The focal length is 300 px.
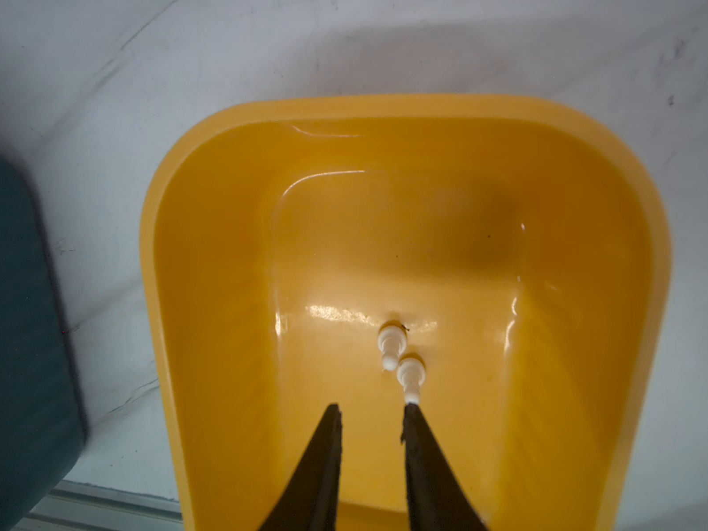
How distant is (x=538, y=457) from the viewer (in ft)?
0.46

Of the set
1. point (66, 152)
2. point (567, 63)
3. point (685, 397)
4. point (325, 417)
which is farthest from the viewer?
point (66, 152)

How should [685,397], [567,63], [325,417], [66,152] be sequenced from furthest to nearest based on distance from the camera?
[66,152]
[685,397]
[567,63]
[325,417]

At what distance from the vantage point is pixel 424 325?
161 mm

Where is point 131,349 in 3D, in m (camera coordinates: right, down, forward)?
(-0.145, 0.051, 0.206)

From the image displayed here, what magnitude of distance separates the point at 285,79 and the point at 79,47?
11.3 centimetres

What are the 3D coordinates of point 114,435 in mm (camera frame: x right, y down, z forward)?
(-171, 114, 230)

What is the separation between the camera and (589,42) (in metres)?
0.12

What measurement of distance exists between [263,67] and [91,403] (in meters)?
0.24

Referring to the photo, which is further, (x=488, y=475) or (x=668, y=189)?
(x=488, y=475)

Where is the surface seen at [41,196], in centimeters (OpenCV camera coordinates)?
(-18.6, -3.9, 18.7)

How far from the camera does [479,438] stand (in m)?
0.17

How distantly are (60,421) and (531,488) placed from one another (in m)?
0.29

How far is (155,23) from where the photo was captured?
14.9 cm

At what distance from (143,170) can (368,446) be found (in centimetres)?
20.0

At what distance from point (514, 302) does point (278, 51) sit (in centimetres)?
16.5

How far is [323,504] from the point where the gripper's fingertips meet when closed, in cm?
3.3

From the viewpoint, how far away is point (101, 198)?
0.18 m

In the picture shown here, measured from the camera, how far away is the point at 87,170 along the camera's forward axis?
0.581 feet

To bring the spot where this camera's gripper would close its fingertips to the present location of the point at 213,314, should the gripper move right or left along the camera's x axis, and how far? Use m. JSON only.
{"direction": "left", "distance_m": 0.065}

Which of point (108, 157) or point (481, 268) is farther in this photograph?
point (108, 157)

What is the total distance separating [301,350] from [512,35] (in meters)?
0.18

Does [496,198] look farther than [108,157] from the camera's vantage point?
No

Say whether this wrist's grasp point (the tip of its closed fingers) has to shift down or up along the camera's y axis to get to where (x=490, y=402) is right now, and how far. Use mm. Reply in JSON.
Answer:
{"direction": "down", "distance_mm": 25}

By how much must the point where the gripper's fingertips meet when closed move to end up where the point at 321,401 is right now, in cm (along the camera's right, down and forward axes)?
(-2.4, 3.0, 8.8)

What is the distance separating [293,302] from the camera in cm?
17.0

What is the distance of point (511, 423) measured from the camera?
162 millimetres
